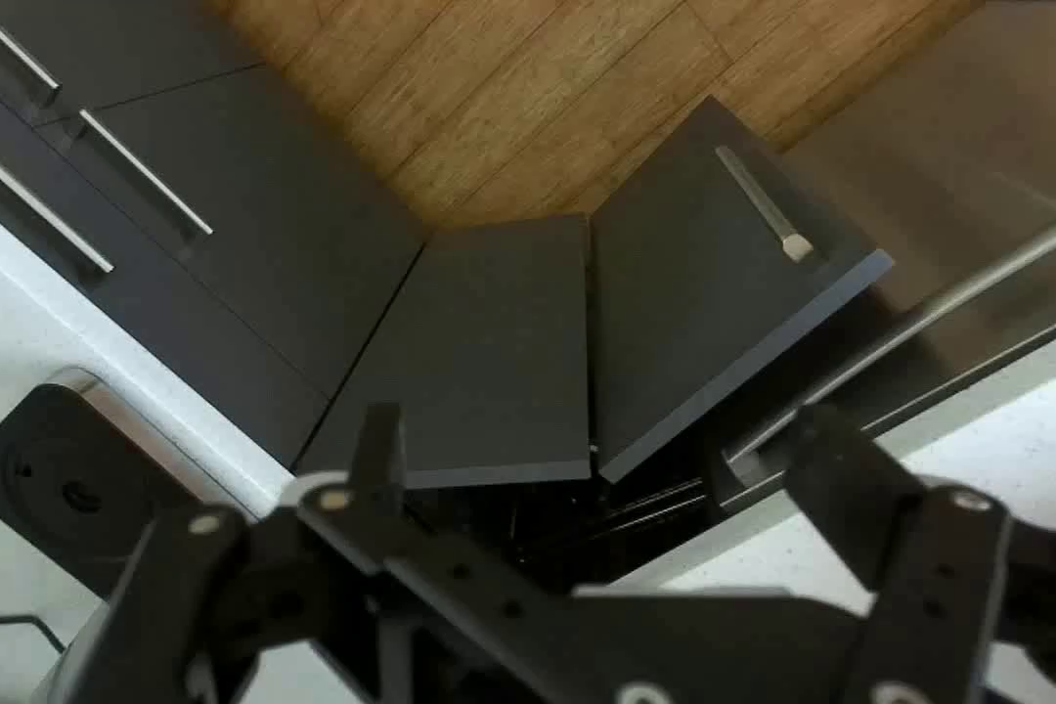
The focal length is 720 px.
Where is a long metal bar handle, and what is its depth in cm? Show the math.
Pixel: (86, 115)
Edges: (80, 111), (211, 234)
Size in pixels = sqrt((211 - 80)**2 + (234 - 111)**2) = 180 px
Real size ~ 18.9 cm
Depth = focal length * real size / size in pixels = 720 * 18.9 / 180 = 75.6 cm
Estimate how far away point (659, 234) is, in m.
0.92
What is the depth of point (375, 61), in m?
1.33
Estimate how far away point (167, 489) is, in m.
0.60
